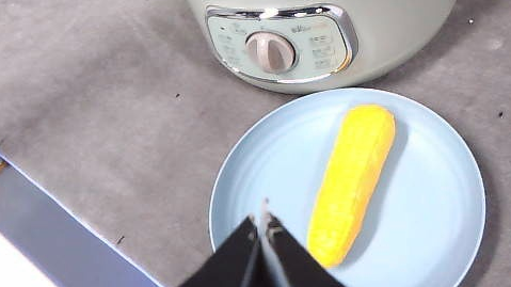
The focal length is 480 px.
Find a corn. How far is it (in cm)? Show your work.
Position in the image: (351, 182)
Edge pixels: (323, 176), (371, 194)
Size in pixels = sqrt((371 - 323)**2 + (194 - 176)**2) = 51 px
Physical size ~ 3.7 cm
Depth = focal length * physical size / size in pixels = 480 * 3.7 / 51 = 34.8 cm
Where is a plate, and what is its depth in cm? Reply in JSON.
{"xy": [445, 232], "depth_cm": 33.3}
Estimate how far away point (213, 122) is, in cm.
46.3
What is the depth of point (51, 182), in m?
0.481
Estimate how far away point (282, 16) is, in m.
0.346
